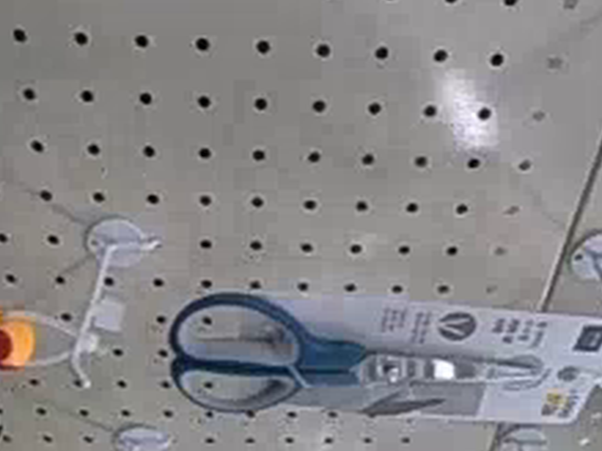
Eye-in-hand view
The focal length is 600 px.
### Estimate the distance that separates the blue scissors seen at (270, 353) and the point at (235, 94).
Roughly 0.127 m.

### Find the depth of the point at (144, 449).
Roughly 0.438 m.

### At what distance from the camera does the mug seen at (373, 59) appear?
I don't see a mug.

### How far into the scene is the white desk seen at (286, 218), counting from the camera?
I can't see the white desk here.

